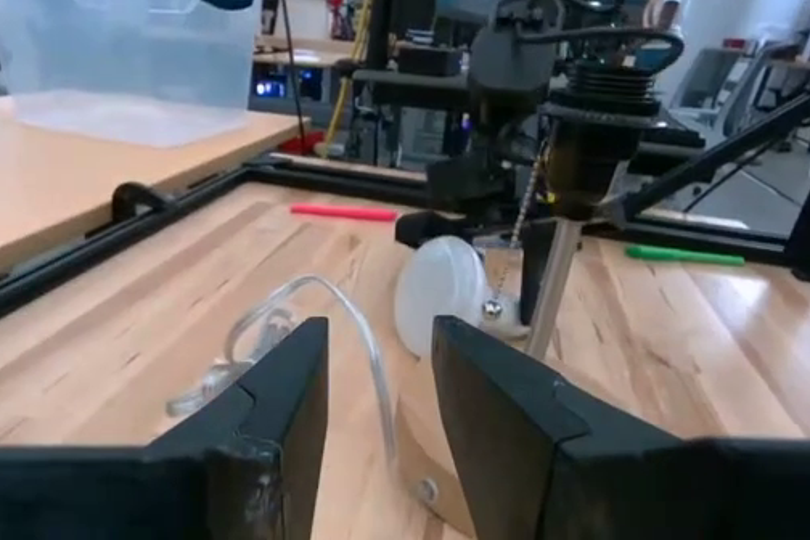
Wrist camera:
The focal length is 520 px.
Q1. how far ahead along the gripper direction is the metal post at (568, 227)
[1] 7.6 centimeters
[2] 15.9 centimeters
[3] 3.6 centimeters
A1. 2

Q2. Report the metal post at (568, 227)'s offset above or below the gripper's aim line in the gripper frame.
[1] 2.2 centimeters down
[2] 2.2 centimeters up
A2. 1

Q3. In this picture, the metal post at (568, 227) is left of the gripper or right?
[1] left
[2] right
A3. 2

